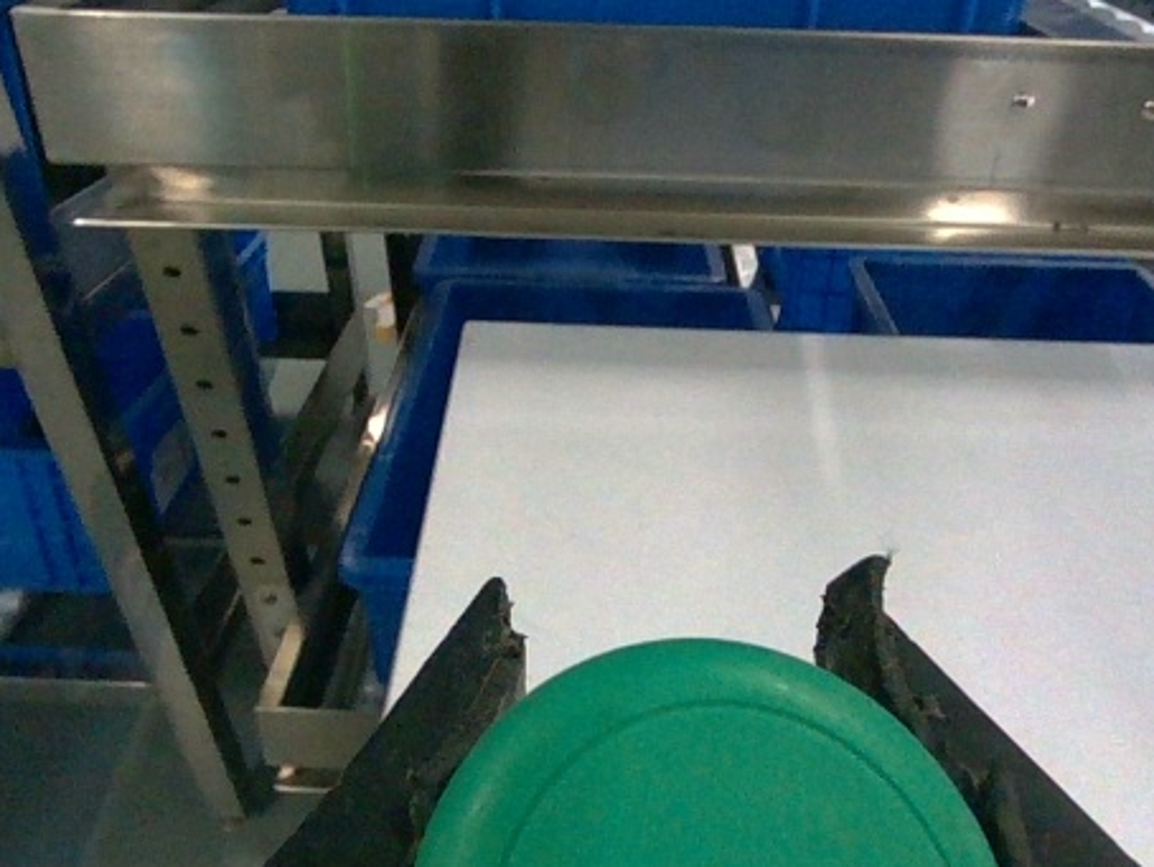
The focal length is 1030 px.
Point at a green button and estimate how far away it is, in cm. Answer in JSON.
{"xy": [710, 819], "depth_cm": 6.7}
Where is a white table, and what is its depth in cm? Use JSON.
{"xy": [944, 489], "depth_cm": 46.8}
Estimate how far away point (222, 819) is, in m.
1.03
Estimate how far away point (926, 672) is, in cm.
8.0
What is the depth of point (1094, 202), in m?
0.46
